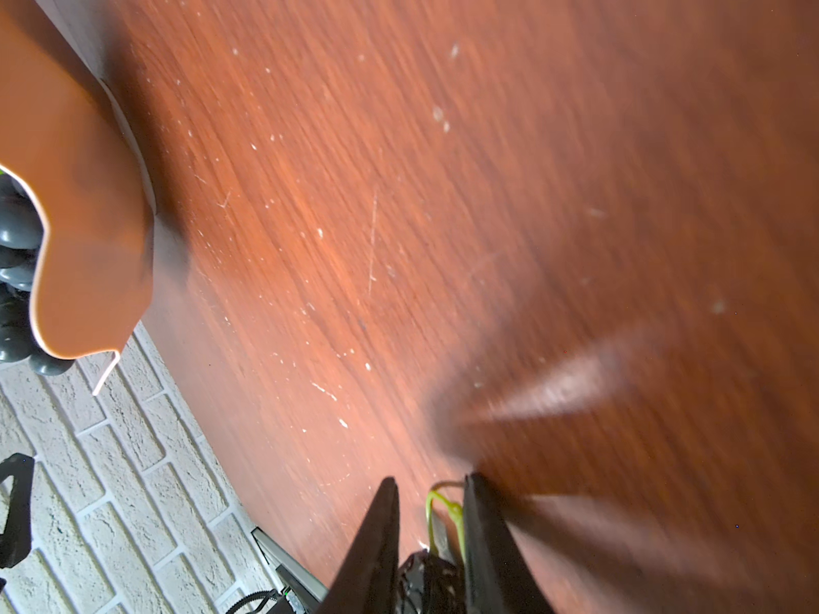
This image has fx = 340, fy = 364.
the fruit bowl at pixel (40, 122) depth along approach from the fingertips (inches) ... 3.4
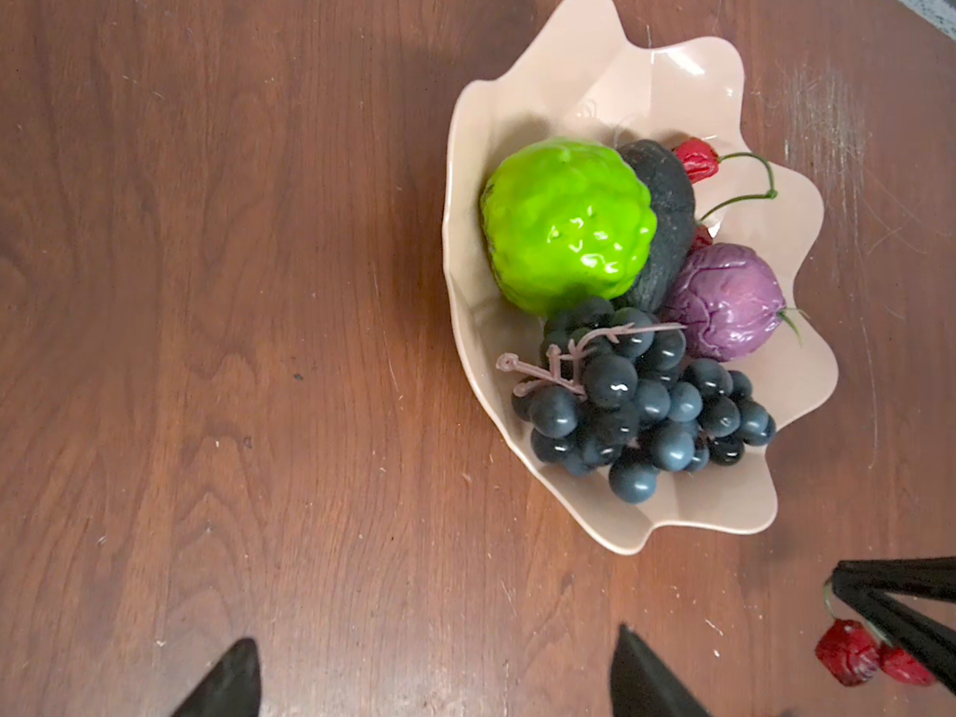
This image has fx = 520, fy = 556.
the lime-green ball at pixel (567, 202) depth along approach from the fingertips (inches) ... 6.6
